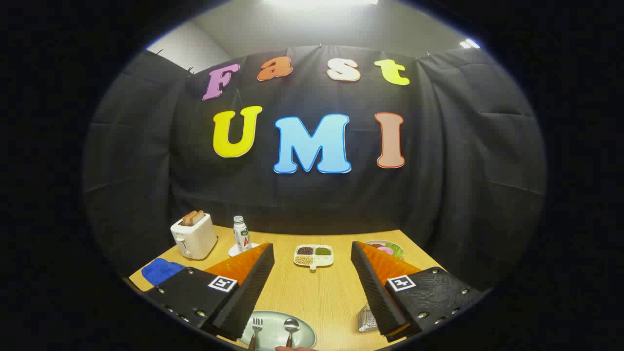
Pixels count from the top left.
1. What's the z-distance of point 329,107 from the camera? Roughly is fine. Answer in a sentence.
I'd estimate 73 cm.
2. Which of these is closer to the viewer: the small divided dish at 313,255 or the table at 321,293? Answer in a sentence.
The table is the nearer one.
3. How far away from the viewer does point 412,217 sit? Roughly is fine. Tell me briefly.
Looks like 76 cm.
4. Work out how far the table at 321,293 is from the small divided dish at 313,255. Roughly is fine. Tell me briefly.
Approximately 21 cm.
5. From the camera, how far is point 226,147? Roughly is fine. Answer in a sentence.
It's 79 cm away.
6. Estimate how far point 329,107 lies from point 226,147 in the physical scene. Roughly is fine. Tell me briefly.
62 cm
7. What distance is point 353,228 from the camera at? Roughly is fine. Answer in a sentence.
Its depth is about 79 cm.
